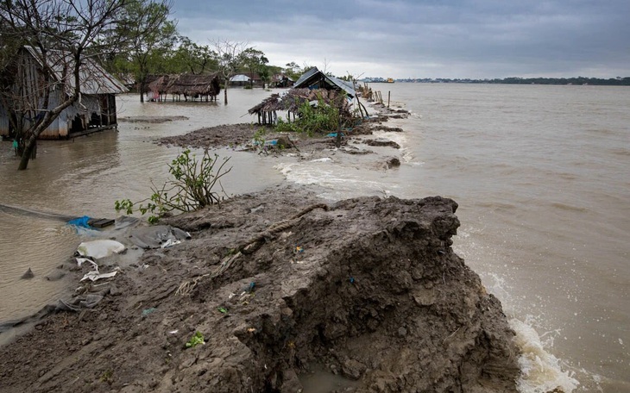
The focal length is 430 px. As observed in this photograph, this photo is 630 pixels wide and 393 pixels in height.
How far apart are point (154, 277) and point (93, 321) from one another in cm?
86

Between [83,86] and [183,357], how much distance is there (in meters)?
13.6

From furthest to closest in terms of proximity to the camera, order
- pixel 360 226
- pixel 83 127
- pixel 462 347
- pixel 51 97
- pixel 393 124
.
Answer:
pixel 393 124
pixel 83 127
pixel 51 97
pixel 360 226
pixel 462 347

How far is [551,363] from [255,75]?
2835 inches

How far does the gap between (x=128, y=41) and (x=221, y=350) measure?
31.8 ft

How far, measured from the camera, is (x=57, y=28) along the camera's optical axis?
1012 cm

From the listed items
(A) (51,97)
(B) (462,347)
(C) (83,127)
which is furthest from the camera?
(C) (83,127)

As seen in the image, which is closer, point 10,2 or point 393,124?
point 10,2

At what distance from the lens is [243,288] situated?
3.42m

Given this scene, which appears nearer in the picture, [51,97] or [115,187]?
[115,187]

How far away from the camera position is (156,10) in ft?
37.8

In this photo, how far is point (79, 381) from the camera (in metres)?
2.79

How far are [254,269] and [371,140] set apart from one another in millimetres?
12641

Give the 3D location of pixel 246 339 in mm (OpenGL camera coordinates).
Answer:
(-442, -927, -2777)

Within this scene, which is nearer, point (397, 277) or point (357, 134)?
point (397, 277)

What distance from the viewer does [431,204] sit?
421cm

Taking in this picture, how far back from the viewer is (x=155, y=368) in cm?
269

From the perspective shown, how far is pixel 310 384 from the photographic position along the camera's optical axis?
3.02 metres

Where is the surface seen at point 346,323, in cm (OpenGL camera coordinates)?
(25, -99, -336)

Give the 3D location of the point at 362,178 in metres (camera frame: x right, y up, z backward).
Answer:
(1.12, 0.42, -10.23)

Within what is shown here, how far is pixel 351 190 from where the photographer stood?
29.5 ft

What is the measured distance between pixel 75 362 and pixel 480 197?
7.97m

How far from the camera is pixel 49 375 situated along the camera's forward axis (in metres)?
3.04
